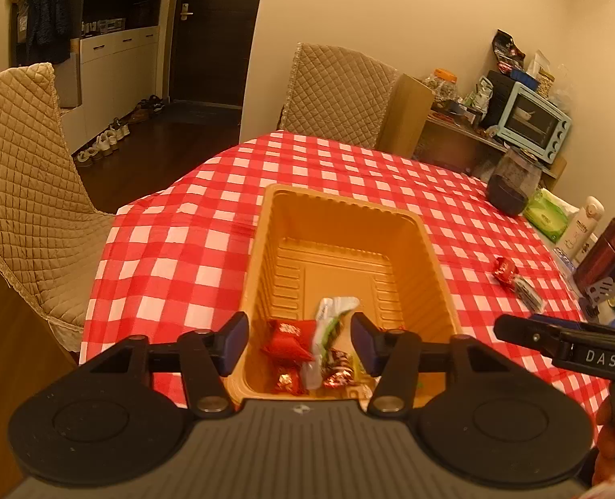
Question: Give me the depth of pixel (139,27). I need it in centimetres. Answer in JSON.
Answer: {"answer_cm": 181.6}

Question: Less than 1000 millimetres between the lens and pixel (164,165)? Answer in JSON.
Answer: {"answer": false}

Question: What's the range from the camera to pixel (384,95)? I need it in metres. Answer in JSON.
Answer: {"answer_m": 1.127}

